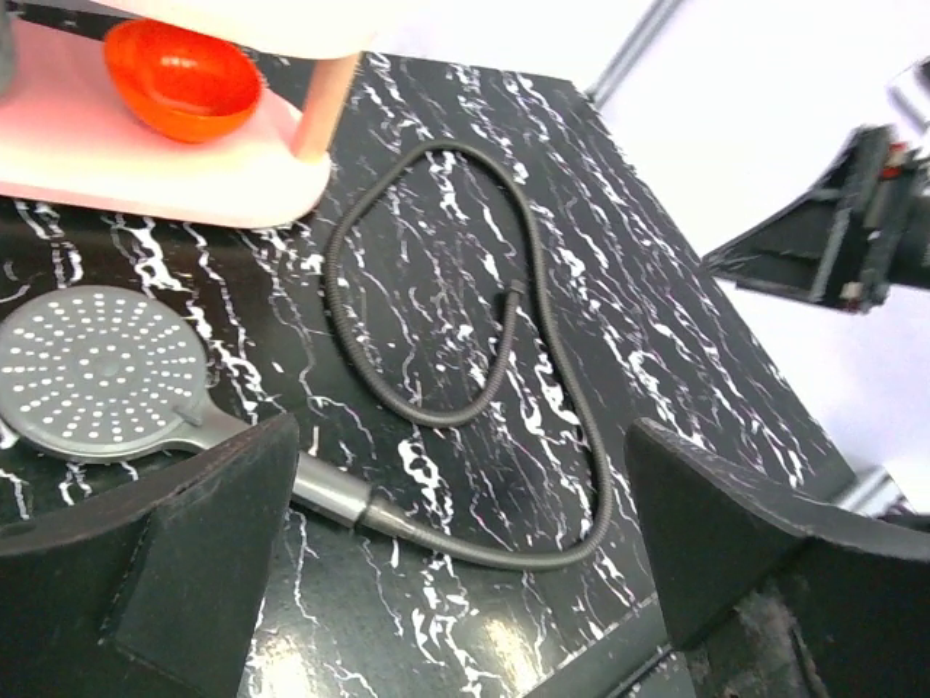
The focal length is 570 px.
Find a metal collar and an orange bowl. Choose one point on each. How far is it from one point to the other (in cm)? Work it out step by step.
Metal collar: at (343, 502), depth ≈ 38.2 cm
Orange bowl: at (183, 73), depth ≈ 46.0 cm
Gap across the image ≈ 36.3 cm
Depth gap = 46.0 − 38.2 = 7.8 cm
Total distance = √(gap across the image² + depth gap²) = √(36.3² + 7.8²) = 37.1 cm
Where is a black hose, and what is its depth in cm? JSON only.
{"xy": [333, 277], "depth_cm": 49.9}
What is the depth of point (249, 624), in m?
0.118
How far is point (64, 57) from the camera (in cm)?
46.0
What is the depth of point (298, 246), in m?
0.509
